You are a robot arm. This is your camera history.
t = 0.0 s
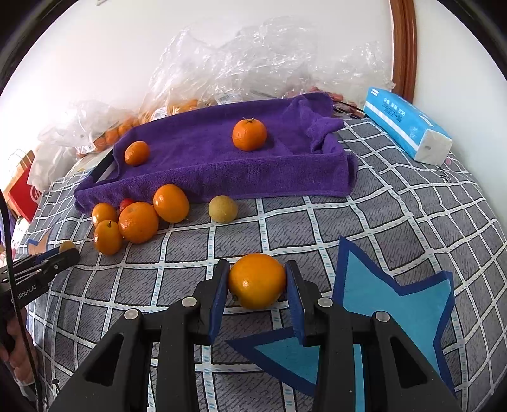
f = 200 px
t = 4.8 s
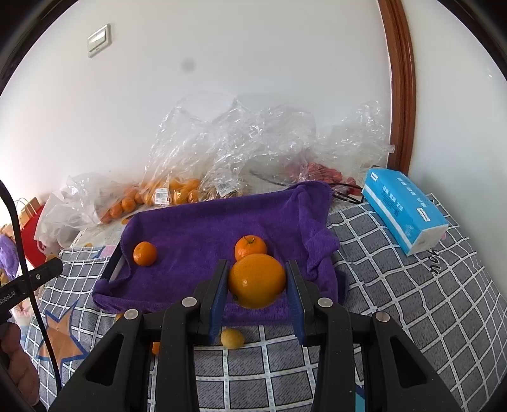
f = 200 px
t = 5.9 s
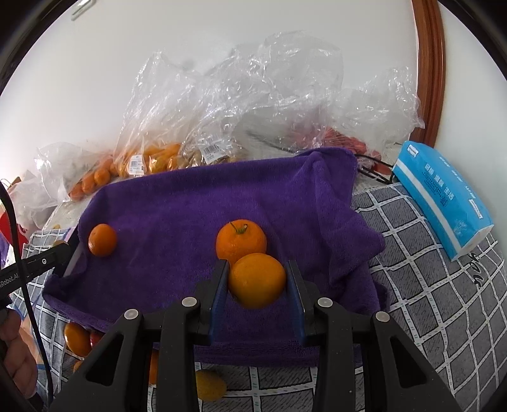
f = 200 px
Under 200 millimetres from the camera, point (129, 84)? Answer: no
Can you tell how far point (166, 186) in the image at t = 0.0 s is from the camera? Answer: approx. 157 millimetres
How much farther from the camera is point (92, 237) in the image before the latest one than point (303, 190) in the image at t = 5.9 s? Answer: 142 millimetres
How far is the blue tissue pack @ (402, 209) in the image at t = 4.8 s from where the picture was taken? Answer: approx. 221 millimetres
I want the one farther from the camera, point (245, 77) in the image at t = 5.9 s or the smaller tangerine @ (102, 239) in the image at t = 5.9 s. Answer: point (245, 77) in the image at t = 5.9 s
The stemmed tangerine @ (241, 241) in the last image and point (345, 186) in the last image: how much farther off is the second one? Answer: approx. 74 millimetres
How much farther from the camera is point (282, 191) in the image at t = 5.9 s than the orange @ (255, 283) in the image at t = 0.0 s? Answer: 129 millimetres
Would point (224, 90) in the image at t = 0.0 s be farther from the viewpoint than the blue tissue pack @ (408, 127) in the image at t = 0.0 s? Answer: yes
